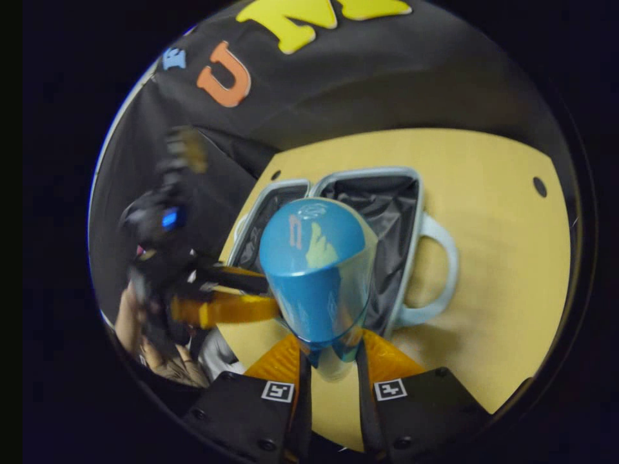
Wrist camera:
In the comparison between the spot at pixel <420, 183> and the spot at pixel <222, 190>, the closer to the camera is the spot at pixel <420, 183>.
The z-distance from the camera to the spot at pixel <305, 372> is 8 centimeters.
The scene depth at the spot at pixel <307, 266> is 6 centimeters.
The actual distance between the spot at pixel <277, 363> and the spot at pixel <389, 318> is close to 20 centimeters.
The nearer to the camera, of the spot at pixel <339, 285> and the spot at pixel <277, 363>, is the spot at pixel <339, 285>.
From the spot at pixel <305, 372> to the spot at pixel <222, 190> it is 95 centimeters.
Measured from the camera, the spot at pixel <389, 318> is 24 centimeters away.
Measured in 3D, the distance from the spot at pixel <339, 285> to the spot at pixel <420, 183> is 32 centimeters.
